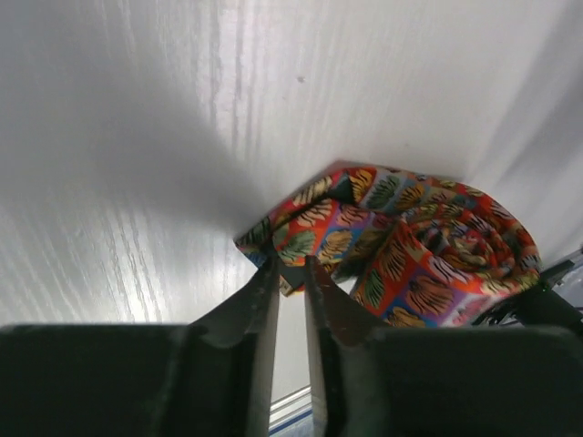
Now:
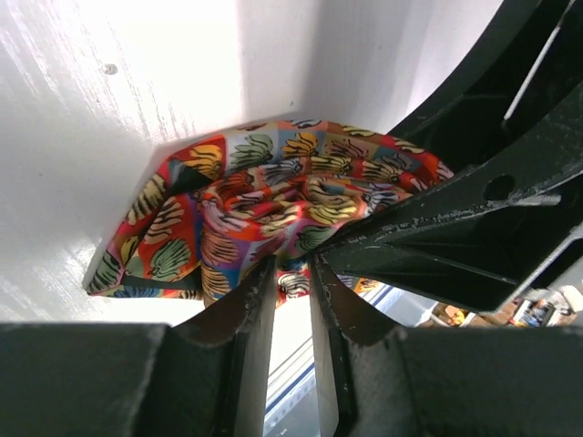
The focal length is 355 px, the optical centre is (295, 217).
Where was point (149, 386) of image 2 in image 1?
on the gripper
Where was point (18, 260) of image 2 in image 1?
[216, 200]
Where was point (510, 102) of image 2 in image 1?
out of view
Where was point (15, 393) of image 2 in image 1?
on the gripper
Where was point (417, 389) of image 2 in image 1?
on the gripper
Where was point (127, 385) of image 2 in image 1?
on the gripper
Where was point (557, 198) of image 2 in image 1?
out of view
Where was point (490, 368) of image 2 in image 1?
on the gripper
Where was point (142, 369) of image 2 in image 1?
on the gripper
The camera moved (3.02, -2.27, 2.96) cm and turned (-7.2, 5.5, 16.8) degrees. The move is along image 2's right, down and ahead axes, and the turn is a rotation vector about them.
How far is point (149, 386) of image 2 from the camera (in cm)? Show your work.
In image 1: it moves with the camera, so can't triangulate
Depth ~ 3.3 cm
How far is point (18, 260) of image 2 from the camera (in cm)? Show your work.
In image 1: (216, 200)
Lens distortion: small
With the camera's turn undone = (216, 200) rotated by (7.2, -5.5, -16.8) degrees = (171, 184)
Shift in x = 171 - 18 = 153 px
Pixels from centre = 171 - 295 = -124 px
Depth = (focal length * move right - pixels from centre * move ahead) / shift = (355 * 3.02 - (-124) * 2.96) / 153 = (1072.1 - (-367.04)) / 153 = 1439.14 / 153 = 9.4 cm
